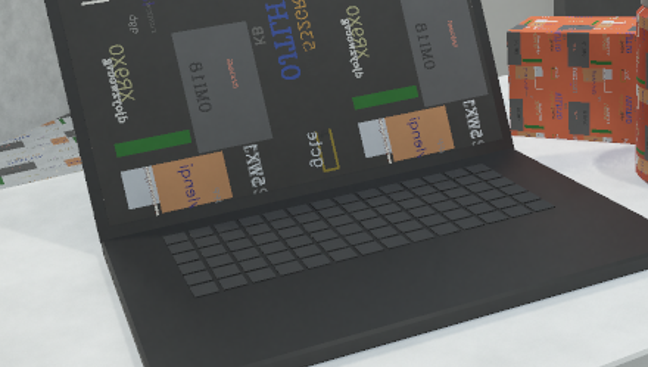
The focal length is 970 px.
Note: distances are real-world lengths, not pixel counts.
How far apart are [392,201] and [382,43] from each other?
0.141m

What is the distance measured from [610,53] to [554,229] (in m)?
0.228

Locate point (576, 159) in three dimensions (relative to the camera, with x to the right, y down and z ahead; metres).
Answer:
(0.213, -0.020, 0.805)

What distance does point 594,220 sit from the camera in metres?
0.656

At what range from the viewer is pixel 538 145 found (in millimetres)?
851

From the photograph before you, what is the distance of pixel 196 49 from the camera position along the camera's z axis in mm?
750

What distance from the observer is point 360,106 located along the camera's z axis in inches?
30.75

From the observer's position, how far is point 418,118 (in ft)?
2.605

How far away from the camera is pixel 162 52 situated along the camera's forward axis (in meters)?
0.743

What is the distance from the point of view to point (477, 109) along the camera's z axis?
0.809m

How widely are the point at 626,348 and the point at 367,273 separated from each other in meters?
0.172

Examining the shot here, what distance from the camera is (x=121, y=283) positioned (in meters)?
0.646

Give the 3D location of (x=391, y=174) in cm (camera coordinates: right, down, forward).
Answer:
(5.5, -0.7, 78.4)
